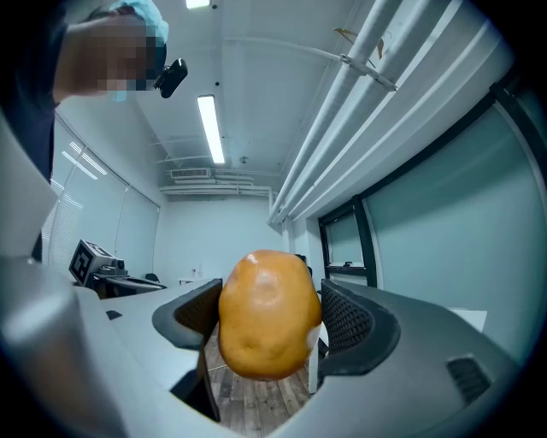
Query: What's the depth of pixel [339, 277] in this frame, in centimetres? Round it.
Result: 178 cm
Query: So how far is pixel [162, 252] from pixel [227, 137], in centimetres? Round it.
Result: 305 cm
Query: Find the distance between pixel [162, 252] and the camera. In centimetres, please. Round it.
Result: 252 cm
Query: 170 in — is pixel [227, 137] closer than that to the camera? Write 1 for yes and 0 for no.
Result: 1
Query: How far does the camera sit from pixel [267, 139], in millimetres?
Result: 2369 mm
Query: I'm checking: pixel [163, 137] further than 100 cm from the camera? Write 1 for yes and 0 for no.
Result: 1
